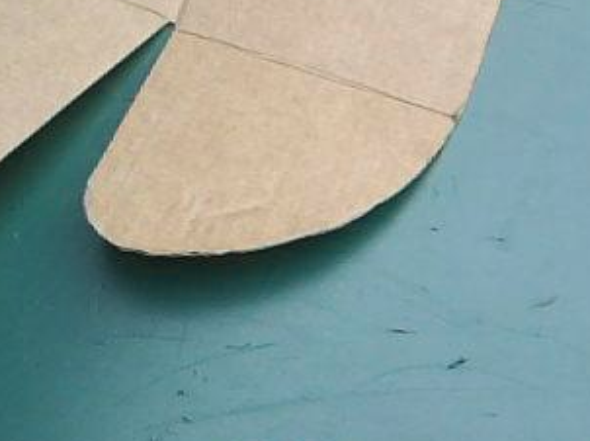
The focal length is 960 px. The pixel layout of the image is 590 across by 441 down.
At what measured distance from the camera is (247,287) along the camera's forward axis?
25.8 cm

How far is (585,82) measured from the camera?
0.287m

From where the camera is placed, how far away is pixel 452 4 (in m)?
0.308

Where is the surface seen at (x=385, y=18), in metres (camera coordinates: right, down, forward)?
(0.028, -0.063, 0.306)

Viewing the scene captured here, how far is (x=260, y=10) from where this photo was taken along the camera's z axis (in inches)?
11.97

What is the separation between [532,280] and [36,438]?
0.135m

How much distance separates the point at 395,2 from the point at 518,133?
2.40 inches

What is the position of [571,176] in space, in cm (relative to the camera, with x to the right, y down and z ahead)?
(7.7, -1.2, 27.4)

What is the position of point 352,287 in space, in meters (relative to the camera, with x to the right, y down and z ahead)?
(0.016, 0.018, 0.260)

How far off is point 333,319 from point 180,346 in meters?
0.041

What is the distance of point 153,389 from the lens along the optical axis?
243 millimetres

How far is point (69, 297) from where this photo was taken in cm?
25.5

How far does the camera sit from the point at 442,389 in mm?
247

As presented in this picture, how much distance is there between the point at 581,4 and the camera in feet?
0.986

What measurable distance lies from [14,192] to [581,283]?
156mm

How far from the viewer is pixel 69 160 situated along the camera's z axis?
27.1 cm
